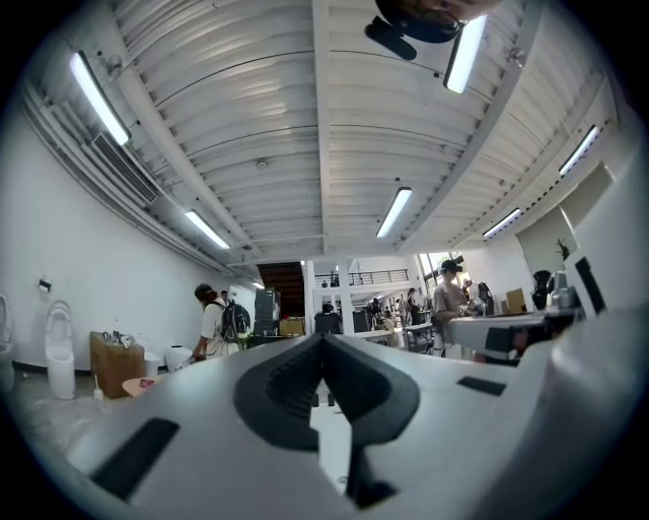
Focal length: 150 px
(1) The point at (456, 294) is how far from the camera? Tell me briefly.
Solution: About 140 cm.
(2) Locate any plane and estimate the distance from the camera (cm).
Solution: This photo doesn't show any plane.
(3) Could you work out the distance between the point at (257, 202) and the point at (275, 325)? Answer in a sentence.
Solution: The distance is about 266 cm.
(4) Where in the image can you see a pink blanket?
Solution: I can't find the pink blanket in this picture.
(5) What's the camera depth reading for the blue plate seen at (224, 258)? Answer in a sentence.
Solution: I don't see a blue plate.
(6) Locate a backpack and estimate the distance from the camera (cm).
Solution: (237, 321), 146 cm
